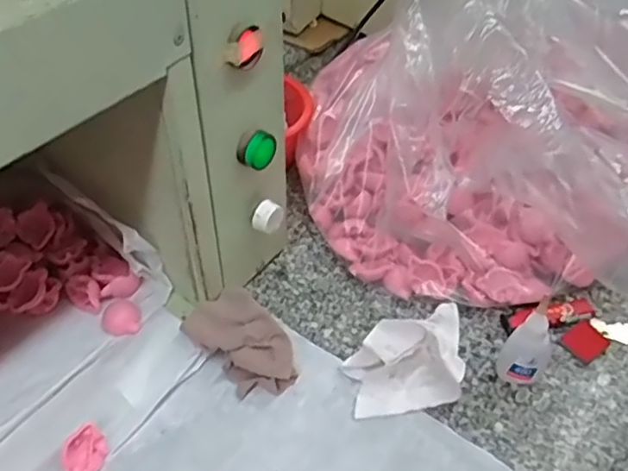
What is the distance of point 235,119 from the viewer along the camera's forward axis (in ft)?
1.40

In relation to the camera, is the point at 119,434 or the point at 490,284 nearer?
the point at 119,434

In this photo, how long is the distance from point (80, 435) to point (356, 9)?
26.87 inches

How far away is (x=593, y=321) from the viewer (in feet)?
1.70

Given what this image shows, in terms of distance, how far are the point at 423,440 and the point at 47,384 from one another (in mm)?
272

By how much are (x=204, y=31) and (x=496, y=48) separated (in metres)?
0.22

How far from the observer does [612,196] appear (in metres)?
0.48

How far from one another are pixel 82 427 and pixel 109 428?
0.02m

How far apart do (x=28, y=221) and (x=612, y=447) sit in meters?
0.47

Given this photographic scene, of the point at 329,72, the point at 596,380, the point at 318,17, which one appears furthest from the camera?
the point at 318,17

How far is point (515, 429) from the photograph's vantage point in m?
0.45

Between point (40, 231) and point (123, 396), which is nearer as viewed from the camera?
point (123, 396)

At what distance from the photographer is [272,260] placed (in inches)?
22.41

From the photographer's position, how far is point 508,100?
0.45 m

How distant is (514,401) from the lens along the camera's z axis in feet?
1.54

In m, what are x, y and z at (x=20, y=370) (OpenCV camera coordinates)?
(-0.216, 0.099, 0.461)

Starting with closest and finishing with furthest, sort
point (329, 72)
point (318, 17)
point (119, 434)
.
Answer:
point (119, 434) → point (329, 72) → point (318, 17)

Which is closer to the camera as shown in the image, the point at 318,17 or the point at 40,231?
the point at 40,231

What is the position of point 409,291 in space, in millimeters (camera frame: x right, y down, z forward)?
(81, 48, 534)

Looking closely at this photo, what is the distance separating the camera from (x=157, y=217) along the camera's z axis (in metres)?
0.46

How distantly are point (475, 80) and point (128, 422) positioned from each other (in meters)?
0.35

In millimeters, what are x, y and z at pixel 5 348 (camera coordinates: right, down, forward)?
(-233, 86, 471)

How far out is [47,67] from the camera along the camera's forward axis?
0.935 ft
